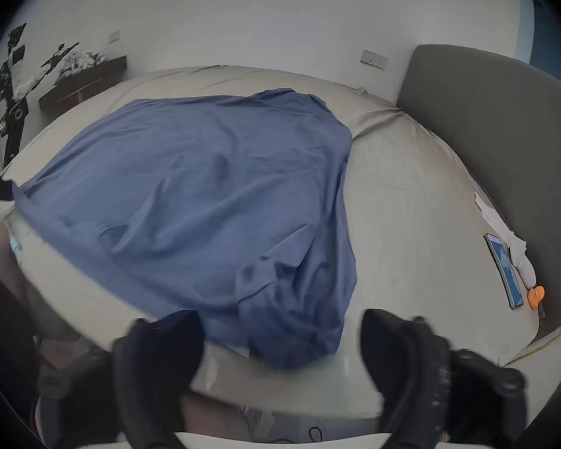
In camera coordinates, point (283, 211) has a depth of 24.5 centimeters.
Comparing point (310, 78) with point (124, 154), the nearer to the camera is point (124, 154).
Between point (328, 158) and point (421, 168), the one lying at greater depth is point (421, 168).
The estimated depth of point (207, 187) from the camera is 26.5 centimeters.
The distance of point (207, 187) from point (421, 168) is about 43.1 centimeters.
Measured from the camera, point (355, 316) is 13.8 centimeters away.
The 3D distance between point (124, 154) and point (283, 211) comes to 28.5 centimeters.
